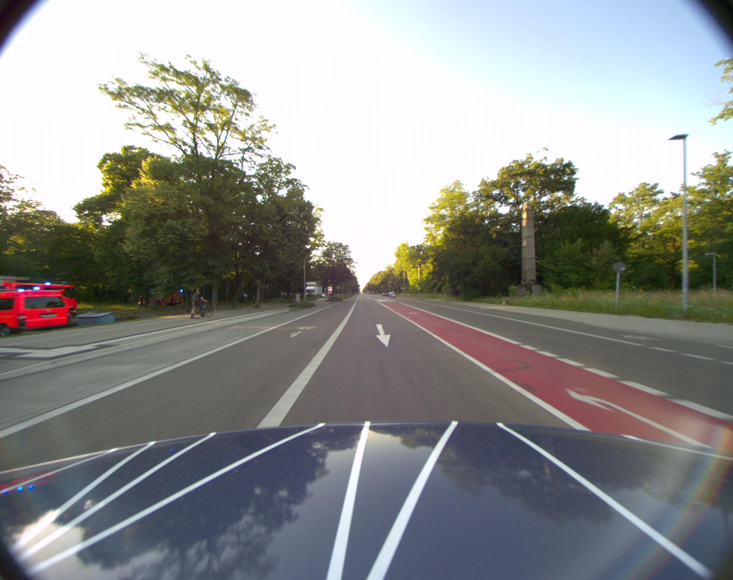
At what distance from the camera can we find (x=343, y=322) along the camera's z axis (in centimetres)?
1412

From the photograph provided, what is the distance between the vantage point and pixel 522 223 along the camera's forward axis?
37677 mm

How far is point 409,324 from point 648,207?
6210 cm

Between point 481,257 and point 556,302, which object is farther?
point 481,257

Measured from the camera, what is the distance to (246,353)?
7.53m

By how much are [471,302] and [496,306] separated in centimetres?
785

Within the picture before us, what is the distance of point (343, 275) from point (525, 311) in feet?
107

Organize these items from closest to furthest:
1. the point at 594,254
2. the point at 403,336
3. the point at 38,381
1. the point at 38,381
2. the point at 403,336
3. the point at 594,254

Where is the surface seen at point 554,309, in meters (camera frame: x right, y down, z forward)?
(14.01, 1.29, 19.33)

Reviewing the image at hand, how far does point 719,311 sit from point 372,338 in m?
14.9

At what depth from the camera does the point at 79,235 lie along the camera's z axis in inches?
1410

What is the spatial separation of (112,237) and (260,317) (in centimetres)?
2068

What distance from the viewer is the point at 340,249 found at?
161 ft

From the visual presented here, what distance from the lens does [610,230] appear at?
2761 centimetres

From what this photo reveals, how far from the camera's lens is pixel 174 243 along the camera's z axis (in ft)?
65.7

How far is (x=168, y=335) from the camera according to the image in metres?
10.6

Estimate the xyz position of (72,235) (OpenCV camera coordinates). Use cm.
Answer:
(-3985, -775, 3468)

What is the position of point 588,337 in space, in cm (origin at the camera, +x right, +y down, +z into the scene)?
(801, 160, 935)

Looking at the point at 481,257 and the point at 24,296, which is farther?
the point at 481,257

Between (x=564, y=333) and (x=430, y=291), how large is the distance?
51.3 metres

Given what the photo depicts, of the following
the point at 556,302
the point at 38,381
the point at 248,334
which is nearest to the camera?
the point at 38,381

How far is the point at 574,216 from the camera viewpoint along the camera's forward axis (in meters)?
29.3

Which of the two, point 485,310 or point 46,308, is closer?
point 46,308
